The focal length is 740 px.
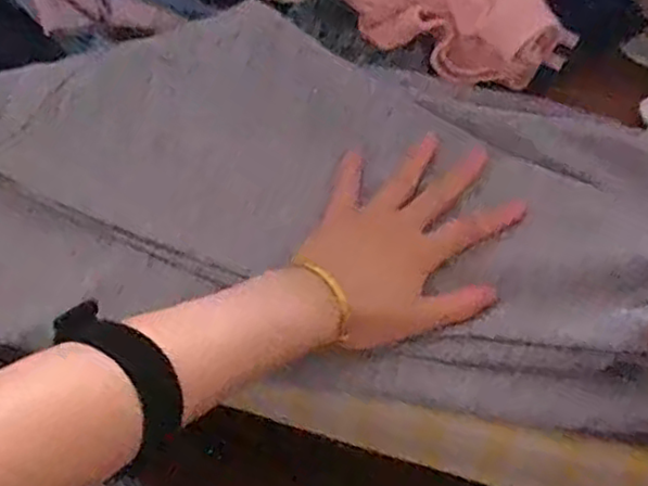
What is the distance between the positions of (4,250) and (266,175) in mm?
175

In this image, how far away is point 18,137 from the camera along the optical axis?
494mm

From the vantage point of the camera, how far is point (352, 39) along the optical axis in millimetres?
562

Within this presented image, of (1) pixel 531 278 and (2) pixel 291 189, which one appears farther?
(2) pixel 291 189

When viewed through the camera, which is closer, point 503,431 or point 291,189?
point 503,431

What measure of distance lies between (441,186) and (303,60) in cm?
13.2

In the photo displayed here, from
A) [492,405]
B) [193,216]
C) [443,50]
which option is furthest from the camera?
[443,50]

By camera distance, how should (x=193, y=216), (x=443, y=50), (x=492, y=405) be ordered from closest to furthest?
(x=492, y=405), (x=193, y=216), (x=443, y=50)

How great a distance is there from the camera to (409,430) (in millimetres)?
459

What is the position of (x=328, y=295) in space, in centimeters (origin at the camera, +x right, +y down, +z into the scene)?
(0.3, 3.0, 42.6)

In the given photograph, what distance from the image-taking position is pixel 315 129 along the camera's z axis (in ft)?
1.676

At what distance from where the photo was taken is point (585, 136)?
1.653ft

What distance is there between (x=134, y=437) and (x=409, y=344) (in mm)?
182

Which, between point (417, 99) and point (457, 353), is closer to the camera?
point (457, 353)

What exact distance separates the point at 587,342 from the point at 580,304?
0.080ft

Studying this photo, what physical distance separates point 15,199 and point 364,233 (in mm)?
228

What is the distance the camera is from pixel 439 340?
17.54 inches

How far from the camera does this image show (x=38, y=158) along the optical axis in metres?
0.492

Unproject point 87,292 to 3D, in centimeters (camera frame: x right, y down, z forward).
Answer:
(-15.0, 3.1, 47.2)

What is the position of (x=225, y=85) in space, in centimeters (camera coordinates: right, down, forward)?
(-6.8, -11.0, 51.1)

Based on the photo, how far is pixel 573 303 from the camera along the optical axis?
44.1cm

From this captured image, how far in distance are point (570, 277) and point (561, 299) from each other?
0.66 inches

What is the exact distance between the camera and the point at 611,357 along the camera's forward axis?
0.420 metres
